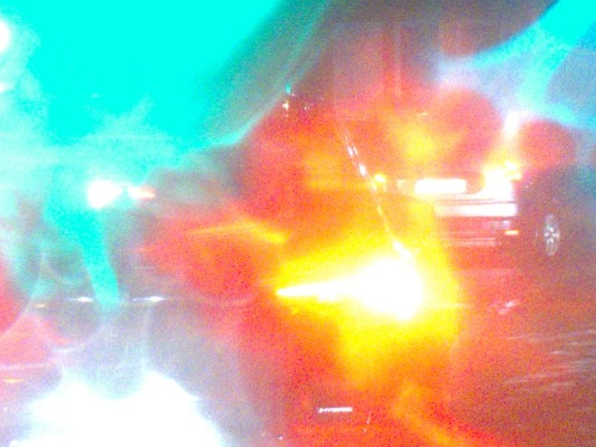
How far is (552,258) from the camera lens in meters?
25.5

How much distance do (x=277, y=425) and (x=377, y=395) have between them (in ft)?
0.86

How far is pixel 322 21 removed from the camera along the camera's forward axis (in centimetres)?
4811

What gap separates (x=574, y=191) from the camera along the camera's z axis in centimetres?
2565

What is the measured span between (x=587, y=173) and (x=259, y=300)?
18423 mm

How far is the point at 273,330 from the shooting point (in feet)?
24.0

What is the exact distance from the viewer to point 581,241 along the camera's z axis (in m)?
29.6

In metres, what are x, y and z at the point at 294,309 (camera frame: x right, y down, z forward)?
(-0.01, 0.21, 7.35)

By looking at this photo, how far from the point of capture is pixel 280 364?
24.1ft

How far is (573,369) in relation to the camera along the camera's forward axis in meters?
16.9

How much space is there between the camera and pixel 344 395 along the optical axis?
730 centimetres

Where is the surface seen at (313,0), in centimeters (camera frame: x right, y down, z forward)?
(26, -361, 4807)

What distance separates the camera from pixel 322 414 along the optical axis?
727 centimetres

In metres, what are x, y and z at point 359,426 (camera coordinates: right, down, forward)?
(0.15, 0.50, 7.31)
